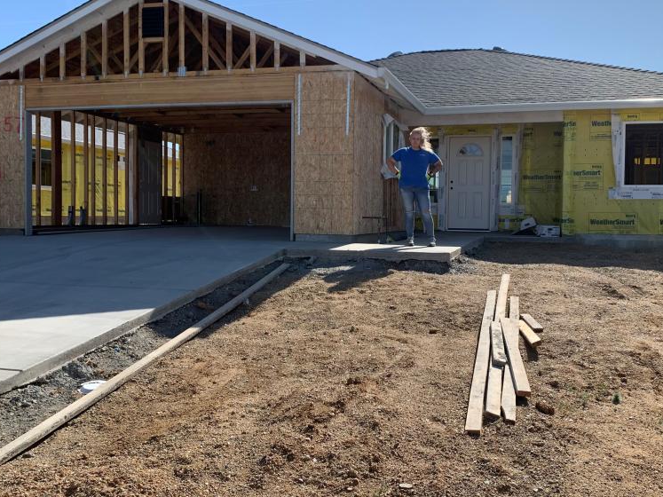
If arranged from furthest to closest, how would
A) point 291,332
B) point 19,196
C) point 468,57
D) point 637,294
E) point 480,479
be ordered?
1. point 468,57
2. point 19,196
3. point 637,294
4. point 291,332
5. point 480,479

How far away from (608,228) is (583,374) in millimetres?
9213

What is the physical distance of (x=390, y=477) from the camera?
2.97m

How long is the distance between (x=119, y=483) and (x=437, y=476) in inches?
60.1

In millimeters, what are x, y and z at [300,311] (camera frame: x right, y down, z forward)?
(-301, 616, 6063)

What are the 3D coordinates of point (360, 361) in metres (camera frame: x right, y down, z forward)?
(0.22, 0.85, 4.61)

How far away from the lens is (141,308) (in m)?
5.61

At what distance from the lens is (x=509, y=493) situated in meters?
2.80

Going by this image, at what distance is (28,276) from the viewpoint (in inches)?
278

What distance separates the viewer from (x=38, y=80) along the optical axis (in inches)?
452

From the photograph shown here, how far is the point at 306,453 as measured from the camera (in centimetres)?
323

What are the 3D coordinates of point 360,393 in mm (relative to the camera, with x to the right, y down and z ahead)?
(192, 938, 3953)

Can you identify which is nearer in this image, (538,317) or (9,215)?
(538,317)

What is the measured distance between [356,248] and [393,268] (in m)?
0.98

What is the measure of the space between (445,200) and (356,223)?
5513 mm

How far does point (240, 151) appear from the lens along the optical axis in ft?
57.5

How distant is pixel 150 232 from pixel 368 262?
21.2 feet

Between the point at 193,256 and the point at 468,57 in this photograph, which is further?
the point at 468,57

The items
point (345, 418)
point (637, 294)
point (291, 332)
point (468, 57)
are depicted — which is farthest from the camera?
point (468, 57)

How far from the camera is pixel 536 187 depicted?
1404 cm

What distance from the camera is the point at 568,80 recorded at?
46.8ft

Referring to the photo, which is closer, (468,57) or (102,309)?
(102,309)

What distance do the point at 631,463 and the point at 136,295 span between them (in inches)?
182
